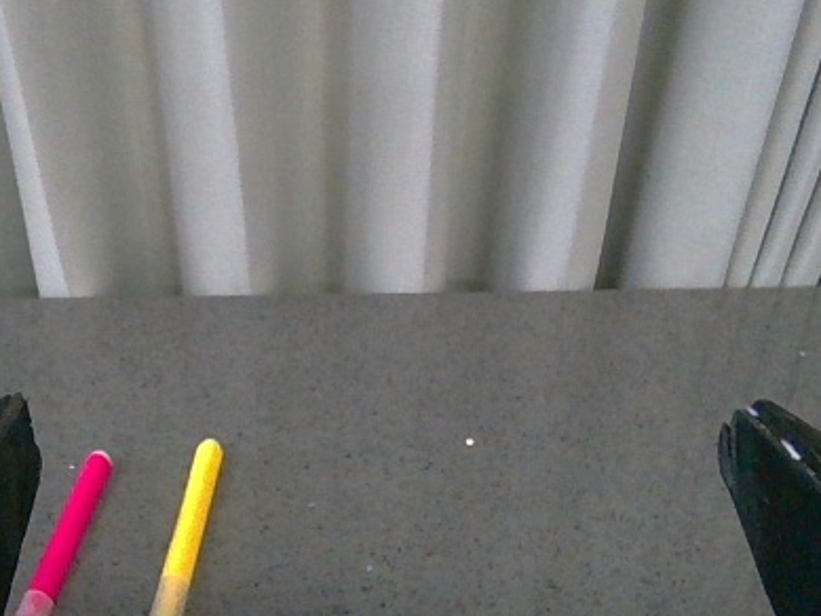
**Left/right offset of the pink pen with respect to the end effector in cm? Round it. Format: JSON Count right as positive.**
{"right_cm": -13}

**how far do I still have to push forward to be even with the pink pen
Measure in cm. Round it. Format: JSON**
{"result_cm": 18}

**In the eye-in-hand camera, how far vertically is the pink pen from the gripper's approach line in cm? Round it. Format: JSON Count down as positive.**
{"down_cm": 29}

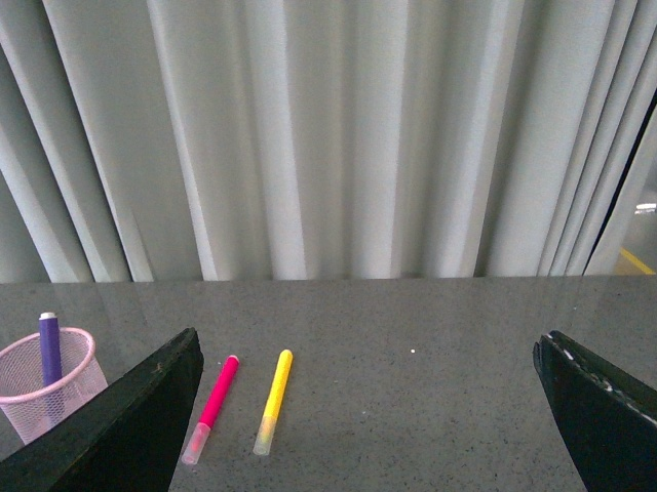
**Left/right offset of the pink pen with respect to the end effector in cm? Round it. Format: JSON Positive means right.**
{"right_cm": -13}

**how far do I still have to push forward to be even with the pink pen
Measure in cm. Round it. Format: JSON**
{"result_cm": 20}

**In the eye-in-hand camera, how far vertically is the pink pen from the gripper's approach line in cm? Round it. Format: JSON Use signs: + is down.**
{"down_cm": 28}

